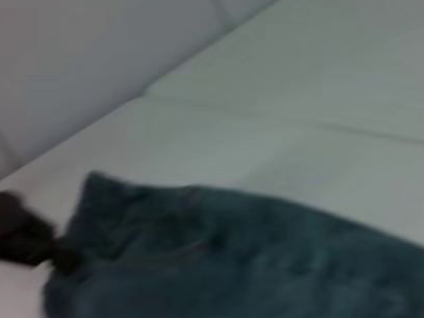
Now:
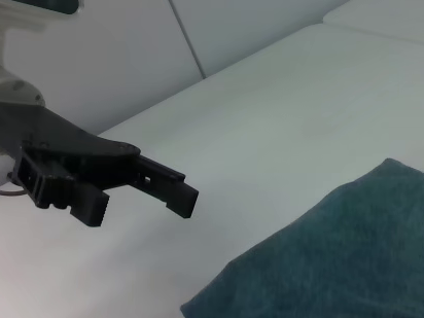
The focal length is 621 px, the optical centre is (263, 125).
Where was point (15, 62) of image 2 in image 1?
out of view
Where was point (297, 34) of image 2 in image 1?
[122, 109]
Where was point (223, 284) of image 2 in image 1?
out of view
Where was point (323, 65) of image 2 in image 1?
[144, 144]
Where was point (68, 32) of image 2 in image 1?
out of view
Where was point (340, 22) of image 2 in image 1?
[165, 93]
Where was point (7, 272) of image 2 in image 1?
out of view
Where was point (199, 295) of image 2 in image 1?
out of view
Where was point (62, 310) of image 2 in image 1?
out of view
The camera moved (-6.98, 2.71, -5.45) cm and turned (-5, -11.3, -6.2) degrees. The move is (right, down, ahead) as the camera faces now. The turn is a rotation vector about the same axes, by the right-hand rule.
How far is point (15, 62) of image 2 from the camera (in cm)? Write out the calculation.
Same point in image 1: out of view, so can't triangulate
Depth ≈ 82.2 cm
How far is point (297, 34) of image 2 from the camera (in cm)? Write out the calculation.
Same point in image 1: (122, 109)
Lens distortion: small
Without the rotation = (122, 109) rotated by (5, 11.3, 6.2) degrees = (252, 47)
Shift in x = 252 - 297 = -45 px
Pixels from centre = 252 - 263 = -11 px
Depth = (focal length · move right - pixels from centre · move ahead) / shift = (621 · (-6.98) - (-11) · (-5.45)) / (-45) = (-4334.58 - 59.95) / (-45) = -4394.53 / (-45) = 97.7 cm
